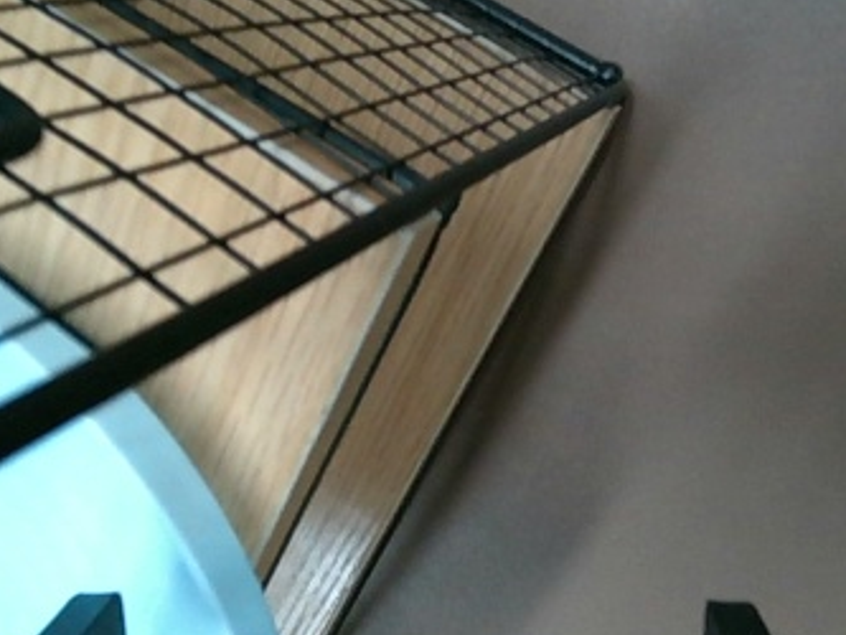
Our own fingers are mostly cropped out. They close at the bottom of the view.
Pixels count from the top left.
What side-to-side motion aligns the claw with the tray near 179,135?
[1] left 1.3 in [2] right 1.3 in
1
